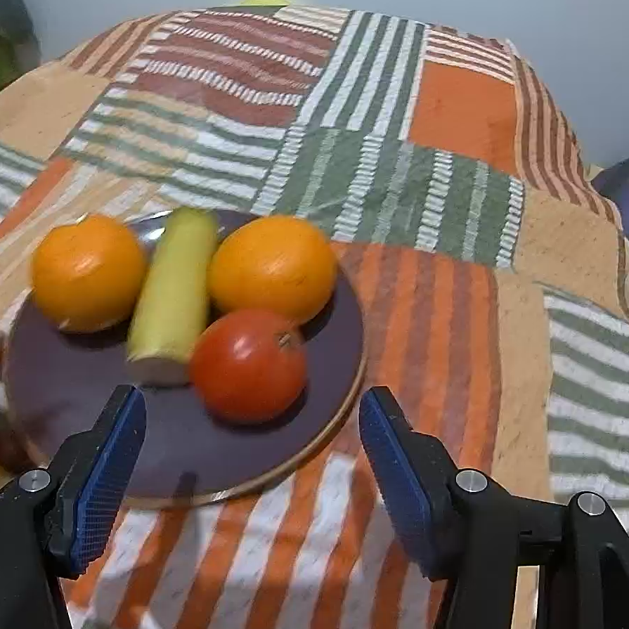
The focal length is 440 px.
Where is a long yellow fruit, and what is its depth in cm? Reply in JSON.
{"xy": [170, 317], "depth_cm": 20.0}
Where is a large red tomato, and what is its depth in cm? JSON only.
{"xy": [248, 362], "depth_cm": 16.8}
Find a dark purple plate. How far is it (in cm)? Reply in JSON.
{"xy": [60, 377], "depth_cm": 21.3}
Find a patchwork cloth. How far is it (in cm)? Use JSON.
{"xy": [271, 612], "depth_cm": 13.2}
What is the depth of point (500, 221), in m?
0.316
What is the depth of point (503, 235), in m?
0.315
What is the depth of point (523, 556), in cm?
5.9
